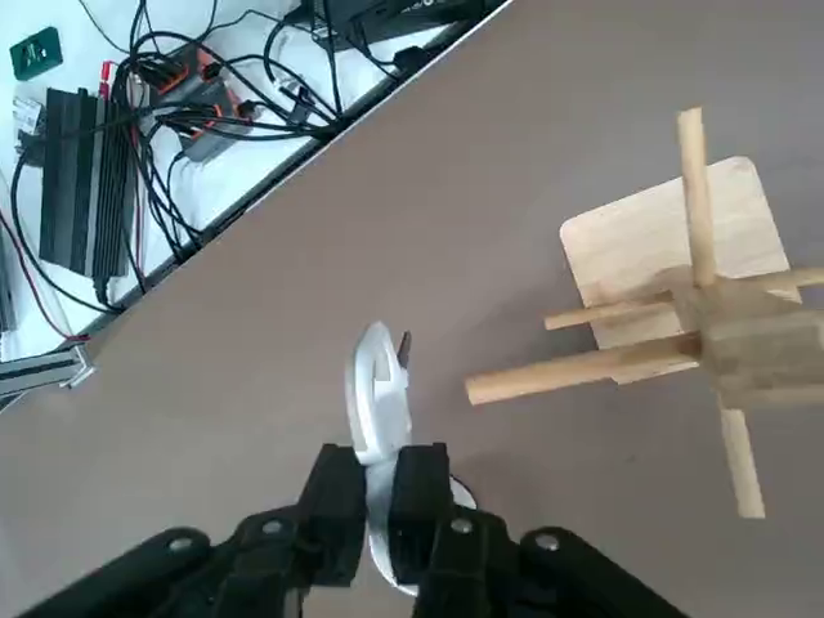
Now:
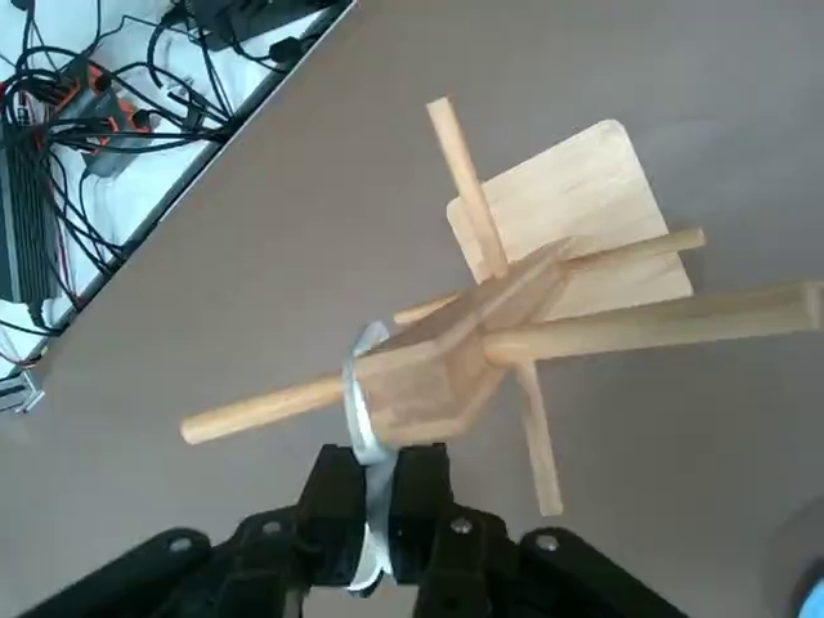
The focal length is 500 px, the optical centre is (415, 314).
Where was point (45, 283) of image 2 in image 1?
[115, 261]
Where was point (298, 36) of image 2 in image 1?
[421, 46]
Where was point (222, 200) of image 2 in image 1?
[318, 195]
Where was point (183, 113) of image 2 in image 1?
[289, 108]
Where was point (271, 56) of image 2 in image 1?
[394, 61]
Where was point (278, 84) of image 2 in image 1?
[393, 90]
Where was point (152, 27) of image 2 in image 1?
[274, 23]
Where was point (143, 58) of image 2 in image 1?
[259, 51]
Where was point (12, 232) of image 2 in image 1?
[95, 206]
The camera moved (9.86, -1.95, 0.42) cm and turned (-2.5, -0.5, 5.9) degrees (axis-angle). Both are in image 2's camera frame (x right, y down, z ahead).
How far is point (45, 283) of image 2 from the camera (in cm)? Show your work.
Match in image 1: (115, 261)
Lens distortion: small
Without the rotation = (115, 261) rotated by (2.5, 0.5, -5.9) degrees = (115, 270)
Disparity in x = 115 - 45 = 70 px
Pixels from centre = 115 - 415 = -300 px
Depth = (focal length * move right - pixels from centre * move ahead) / disparity = (500 * 9.86 - (-300) * 0.42) / 70 = (4930 - (-126)) / 70 = 5056 / 70 = 72.2 cm
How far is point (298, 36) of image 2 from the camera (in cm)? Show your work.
Match in image 1: (421, 46)
Lens distortion: small
Without the rotation = (421, 46) rotated by (2.5, 0.5, -5.9) degrees = (396, 18)
Disparity in x = 396 - 298 = 98 px
Pixels from centre = 396 - 415 = -19 px
Depth = (focal length * move right - pixels from centre * move ahead) / disparity = (500 * 9.86 - (-19) * 0.42) / 98 = (4930 - (-7.98)) / 98 = 4937.98 / 98 = 50.4 cm
